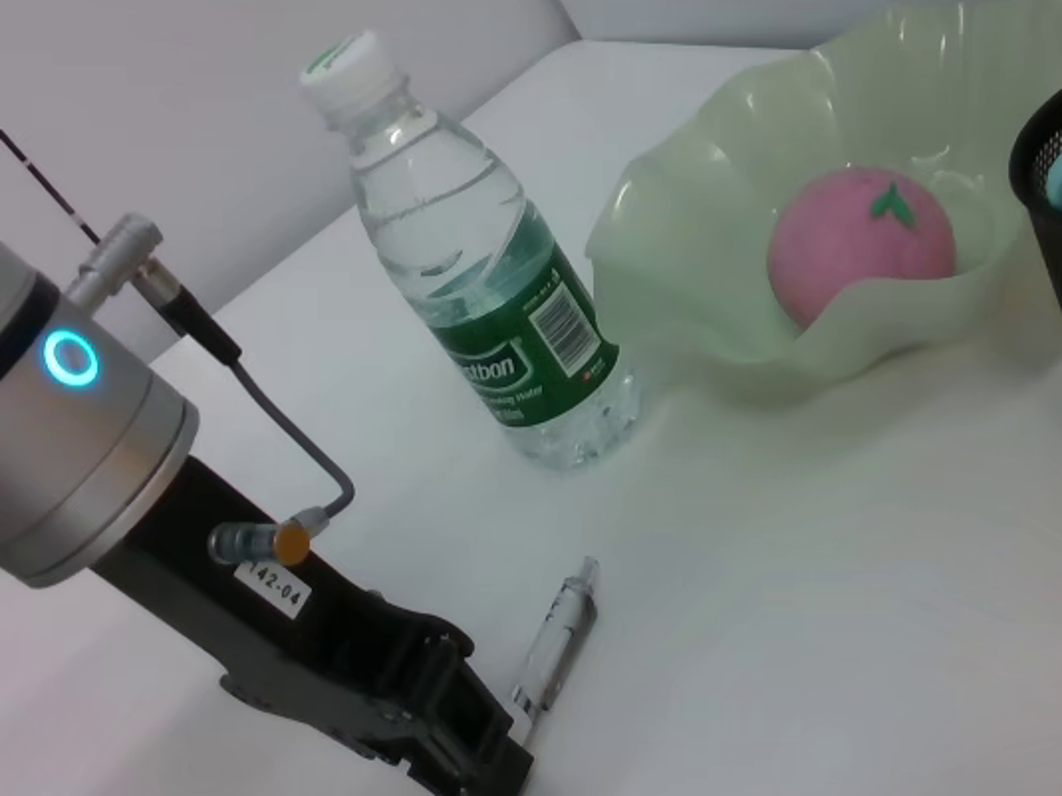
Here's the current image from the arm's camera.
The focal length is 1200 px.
[INFO] the bottle near 465,247 width: 57mm
[INFO] the bottle near 465,247 end-to-end length: 178mm
[INFO] straight-line distance the bottle near 465,247 to the grey pen near 562,634: 139mm
